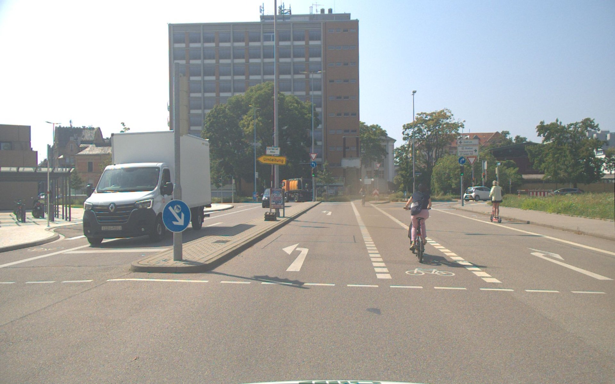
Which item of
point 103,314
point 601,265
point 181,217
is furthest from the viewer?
point 601,265

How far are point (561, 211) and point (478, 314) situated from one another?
24.1 m

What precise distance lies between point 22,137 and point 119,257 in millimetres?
45246

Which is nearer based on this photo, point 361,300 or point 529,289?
point 361,300

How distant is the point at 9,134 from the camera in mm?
49331

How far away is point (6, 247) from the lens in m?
13.6

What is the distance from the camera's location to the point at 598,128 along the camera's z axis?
77902 mm

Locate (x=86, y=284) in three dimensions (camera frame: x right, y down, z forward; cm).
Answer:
(-365, 148, 834)

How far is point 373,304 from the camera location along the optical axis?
6.76 m

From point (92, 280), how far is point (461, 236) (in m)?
11.7

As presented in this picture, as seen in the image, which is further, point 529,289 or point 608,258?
point 608,258

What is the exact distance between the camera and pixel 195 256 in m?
10.4

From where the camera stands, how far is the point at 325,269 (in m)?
9.61

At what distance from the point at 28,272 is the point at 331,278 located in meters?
5.76

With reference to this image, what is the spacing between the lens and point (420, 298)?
23.8ft

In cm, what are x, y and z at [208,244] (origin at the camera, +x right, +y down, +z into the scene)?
(-252, 129, 1253)

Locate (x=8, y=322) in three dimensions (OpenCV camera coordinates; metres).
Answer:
(-3.47, 1.45, 5.90)

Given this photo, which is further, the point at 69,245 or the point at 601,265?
the point at 69,245

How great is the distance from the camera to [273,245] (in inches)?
535

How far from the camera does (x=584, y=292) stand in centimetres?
788

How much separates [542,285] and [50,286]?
7877 mm

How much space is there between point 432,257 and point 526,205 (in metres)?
24.5

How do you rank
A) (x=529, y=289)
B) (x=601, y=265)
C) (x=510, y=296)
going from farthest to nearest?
(x=601, y=265) > (x=529, y=289) > (x=510, y=296)
